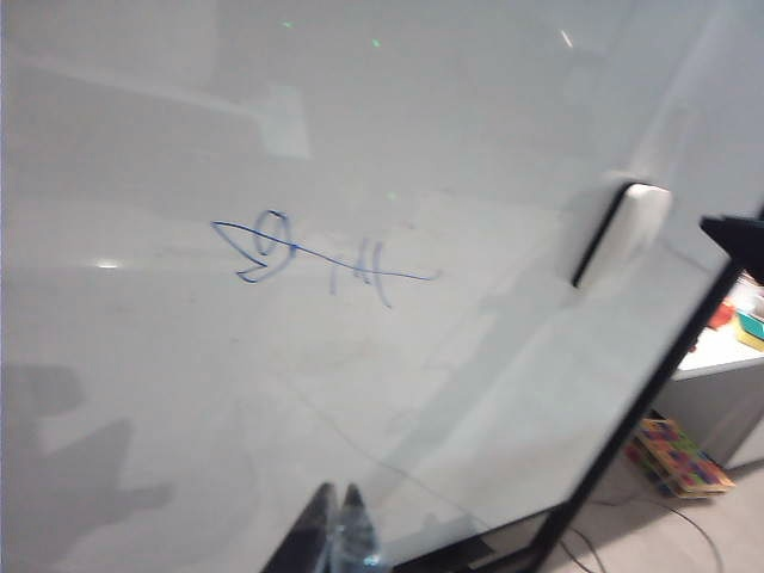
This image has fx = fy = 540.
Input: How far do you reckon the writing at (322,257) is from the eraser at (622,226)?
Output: 32 cm
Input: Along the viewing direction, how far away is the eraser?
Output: 54 cm
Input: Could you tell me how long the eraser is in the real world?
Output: 12 cm
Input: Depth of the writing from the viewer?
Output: 39 cm
